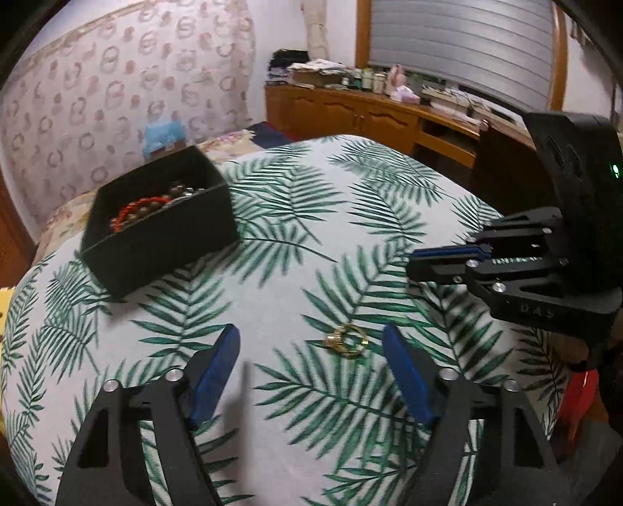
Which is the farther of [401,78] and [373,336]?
[401,78]

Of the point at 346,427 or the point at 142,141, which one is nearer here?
the point at 346,427

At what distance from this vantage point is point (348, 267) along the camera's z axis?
18.2cm

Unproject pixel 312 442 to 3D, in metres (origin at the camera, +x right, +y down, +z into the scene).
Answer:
(0.000, 0.093, 0.100)

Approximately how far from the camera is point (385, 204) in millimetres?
244

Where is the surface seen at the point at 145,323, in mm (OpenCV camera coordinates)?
(-121, 43, 141)

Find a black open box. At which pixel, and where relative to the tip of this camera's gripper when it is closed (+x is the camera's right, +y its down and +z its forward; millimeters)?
(160, 230), offset (-107, -59, 13)

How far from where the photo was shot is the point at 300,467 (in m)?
0.090

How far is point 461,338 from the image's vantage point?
0.140 meters

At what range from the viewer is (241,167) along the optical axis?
0.293 m

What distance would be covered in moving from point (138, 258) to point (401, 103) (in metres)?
1.419

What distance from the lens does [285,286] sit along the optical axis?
0.554 ft

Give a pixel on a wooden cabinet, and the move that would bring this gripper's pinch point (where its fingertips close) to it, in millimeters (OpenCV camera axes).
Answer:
[370, 117], offset (351, -914, 1072)

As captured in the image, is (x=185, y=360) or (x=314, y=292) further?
(x=314, y=292)

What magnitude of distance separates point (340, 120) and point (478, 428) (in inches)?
65.68

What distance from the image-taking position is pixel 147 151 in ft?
4.593

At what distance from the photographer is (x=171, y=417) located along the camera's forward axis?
0.051 m

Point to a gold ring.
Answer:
(347, 341)

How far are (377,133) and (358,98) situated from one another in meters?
0.262

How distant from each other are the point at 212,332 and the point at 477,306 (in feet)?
0.650

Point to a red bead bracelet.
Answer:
[141,203]
